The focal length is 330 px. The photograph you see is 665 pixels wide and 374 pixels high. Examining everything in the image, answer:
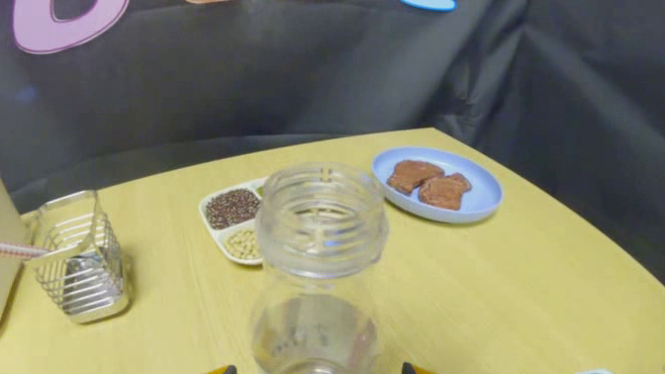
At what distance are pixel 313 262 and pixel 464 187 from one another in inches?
16.20

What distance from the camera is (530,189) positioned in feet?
1.678

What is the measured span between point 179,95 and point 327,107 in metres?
0.307

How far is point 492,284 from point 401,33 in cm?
66.0

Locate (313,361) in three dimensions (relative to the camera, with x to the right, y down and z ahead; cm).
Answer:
(-0.8, 7.8, 11.3)

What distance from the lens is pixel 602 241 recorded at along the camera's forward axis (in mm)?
382

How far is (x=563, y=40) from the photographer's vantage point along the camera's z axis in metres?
0.740

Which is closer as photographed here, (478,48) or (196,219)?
(196,219)

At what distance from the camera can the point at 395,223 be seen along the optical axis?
1.266 ft

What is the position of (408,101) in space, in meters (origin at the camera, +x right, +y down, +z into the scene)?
(0.184, -0.248, 0.784)

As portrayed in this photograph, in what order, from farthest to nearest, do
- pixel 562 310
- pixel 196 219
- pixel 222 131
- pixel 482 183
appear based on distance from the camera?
pixel 222 131, pixel 482 183, pixel 196 219, pixel 562 310

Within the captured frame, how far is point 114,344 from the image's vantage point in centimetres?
20.3

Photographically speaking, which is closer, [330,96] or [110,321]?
[110,321]

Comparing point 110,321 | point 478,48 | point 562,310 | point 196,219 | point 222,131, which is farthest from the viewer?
point 478,48

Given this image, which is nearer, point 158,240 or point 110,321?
point 110,321

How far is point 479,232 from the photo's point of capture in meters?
0.385

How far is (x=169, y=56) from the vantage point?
0.506m

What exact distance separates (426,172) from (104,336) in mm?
467

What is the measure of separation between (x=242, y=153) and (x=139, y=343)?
0.499 m

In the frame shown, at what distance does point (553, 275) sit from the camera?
12.47 inches

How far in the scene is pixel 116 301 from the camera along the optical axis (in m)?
0.221

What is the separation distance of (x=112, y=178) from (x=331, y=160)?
420 mm

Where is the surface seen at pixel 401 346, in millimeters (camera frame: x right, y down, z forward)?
(58, 146, 235)
